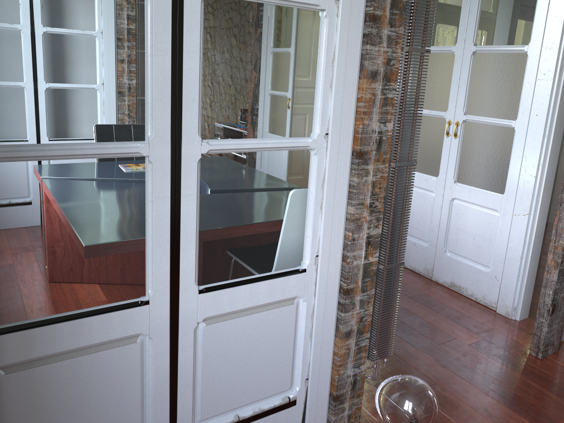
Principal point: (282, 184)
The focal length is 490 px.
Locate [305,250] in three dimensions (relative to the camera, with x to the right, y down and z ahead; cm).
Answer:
(8, 23, 168)

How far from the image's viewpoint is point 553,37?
2635 mm

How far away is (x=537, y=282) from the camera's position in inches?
140

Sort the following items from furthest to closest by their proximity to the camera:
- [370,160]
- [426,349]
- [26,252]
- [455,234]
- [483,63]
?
[455,234], [483,63], [426,349], [370,160], [26,252]

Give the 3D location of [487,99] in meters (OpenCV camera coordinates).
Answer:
(1.27, -0.52, 3.03)

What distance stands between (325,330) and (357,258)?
11.4 inches

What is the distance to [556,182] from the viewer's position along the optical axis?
506 cm

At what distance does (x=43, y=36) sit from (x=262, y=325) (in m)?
1.09

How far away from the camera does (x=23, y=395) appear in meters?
1.27

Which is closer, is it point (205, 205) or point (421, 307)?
point (205, 205)

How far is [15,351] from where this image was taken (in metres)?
1.22

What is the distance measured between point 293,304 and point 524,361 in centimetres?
155

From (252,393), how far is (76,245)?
834 mm

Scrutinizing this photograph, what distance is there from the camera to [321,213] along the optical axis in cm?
167

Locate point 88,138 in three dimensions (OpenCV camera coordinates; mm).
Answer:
(-483, -114, 1221)

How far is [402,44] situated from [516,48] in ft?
5.01

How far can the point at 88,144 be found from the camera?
1223 mm

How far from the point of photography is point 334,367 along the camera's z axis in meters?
1.87

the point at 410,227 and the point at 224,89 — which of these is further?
the point at 410,227

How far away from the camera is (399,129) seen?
5.68ft

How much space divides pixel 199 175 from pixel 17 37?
0.56 meters

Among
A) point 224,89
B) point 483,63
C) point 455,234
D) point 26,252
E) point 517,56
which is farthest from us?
point 455,234

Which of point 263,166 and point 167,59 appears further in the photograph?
point 263,166
